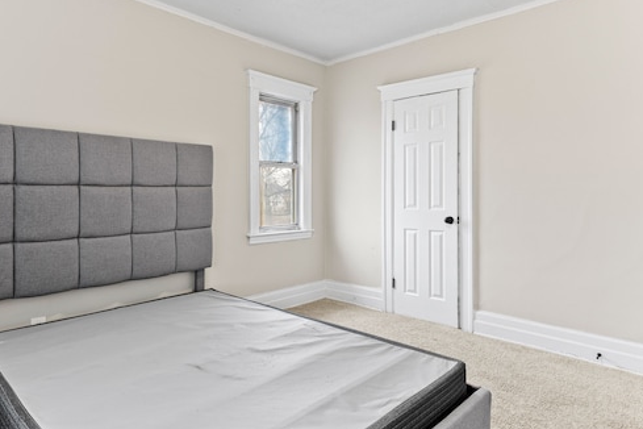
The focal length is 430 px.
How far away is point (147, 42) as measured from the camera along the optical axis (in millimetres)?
3072

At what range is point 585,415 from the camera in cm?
229

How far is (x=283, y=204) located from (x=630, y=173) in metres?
2.77

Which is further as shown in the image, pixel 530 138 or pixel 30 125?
pixel 530 138

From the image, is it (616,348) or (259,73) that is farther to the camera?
(259,73)

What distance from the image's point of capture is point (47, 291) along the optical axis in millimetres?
2419

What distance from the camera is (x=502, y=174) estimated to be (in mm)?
3504

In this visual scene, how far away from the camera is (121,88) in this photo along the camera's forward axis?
2.92 m

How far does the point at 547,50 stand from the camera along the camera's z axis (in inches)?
129

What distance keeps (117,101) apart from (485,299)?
3202mm

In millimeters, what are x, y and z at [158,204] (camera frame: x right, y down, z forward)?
(-1162, -68, 2965)

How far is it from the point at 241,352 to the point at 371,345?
62cm

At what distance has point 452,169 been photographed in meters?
3.72

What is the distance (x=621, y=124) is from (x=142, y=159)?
322 cm

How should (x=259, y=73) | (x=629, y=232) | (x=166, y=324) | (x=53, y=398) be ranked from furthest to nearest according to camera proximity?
(x=259, y=73) > (x=629, y=232) > (x=166, y=324) > (x=53, y=398)

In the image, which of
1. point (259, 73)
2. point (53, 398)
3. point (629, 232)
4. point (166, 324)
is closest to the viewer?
point (53, 398)

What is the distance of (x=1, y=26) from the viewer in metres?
2.38

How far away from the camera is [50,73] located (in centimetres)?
257

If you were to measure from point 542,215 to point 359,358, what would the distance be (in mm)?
2150

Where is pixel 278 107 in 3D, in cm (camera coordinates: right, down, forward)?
(-44, -105, 425)

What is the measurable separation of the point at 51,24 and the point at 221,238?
1.89m

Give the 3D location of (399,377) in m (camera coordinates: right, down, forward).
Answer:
(0.31, 0.66, 1.72)

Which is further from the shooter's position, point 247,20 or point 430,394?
point 247,20
